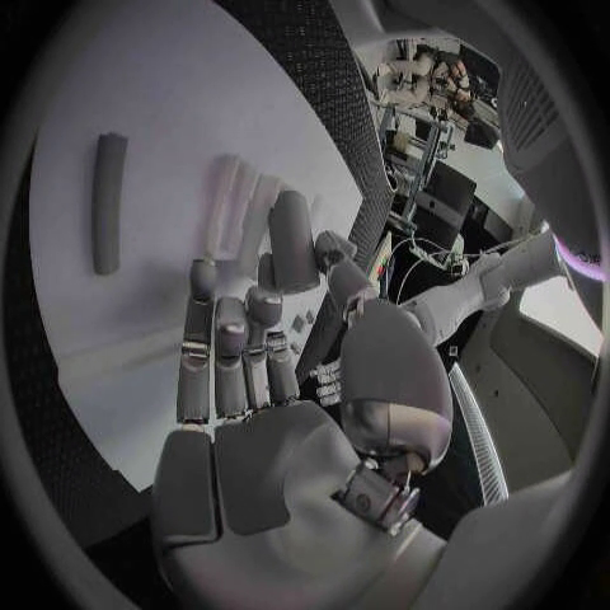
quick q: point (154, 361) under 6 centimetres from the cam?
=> Nope
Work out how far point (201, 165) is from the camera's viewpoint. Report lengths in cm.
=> I'd estimate 7.6 centimetres.
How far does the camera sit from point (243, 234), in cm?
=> The camera is 12.2 centimetres from point (243, 234).
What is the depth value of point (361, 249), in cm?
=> 44.3 centimetres.
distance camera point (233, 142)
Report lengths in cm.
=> Approximately 8.3 centimetres.
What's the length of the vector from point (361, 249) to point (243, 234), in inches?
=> My estimate is 15.4 inches.
